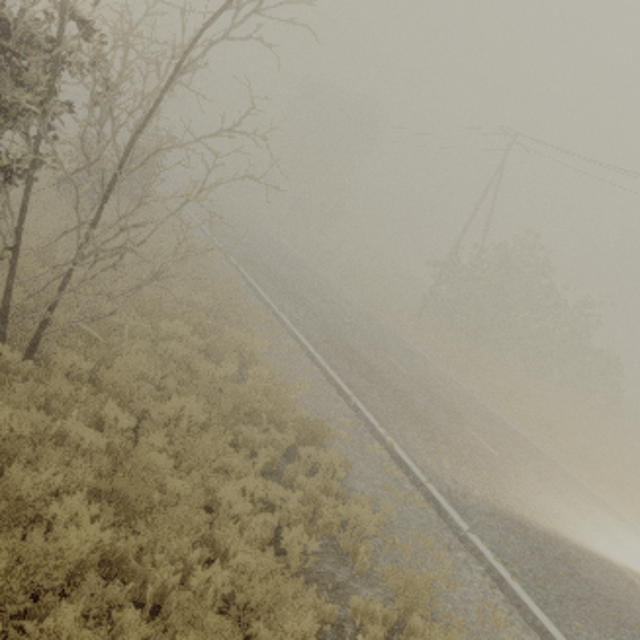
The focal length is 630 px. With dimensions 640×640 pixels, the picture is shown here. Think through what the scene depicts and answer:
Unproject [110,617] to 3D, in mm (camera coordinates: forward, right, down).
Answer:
(6926, -1920, 2797)

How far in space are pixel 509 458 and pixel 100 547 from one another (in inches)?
452

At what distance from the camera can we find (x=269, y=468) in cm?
1092

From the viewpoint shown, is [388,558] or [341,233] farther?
[341,233]

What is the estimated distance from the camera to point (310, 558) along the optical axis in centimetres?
849

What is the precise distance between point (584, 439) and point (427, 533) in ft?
50.2

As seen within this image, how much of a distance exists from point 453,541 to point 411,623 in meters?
3.24

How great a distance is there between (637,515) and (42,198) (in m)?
20.2

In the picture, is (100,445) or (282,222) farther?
(282,222)

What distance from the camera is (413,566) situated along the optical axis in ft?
32.0

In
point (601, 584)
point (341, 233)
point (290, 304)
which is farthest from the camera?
point (341, 233)

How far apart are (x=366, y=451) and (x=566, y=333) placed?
68.2 ft

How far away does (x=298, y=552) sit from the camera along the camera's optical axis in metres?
8.51

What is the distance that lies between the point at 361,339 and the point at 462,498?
10374mm

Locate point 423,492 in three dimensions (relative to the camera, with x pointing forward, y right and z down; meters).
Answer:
(12.34, 2.07, 3.22)

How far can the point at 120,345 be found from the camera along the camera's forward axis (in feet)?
42.6

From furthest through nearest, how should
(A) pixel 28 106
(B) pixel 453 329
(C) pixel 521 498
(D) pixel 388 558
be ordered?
(B) pixel 453 329, (C) pixel 521 498, (D) pixel 388 558, (A) pixel 28 106

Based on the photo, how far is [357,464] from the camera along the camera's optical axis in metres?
12.5

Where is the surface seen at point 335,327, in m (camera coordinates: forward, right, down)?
(22.49, 0.71, 0.18)

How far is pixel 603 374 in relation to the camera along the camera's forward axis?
30260mm

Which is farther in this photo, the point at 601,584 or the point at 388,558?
the point at 601,584

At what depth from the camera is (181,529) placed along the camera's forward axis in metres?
7.93
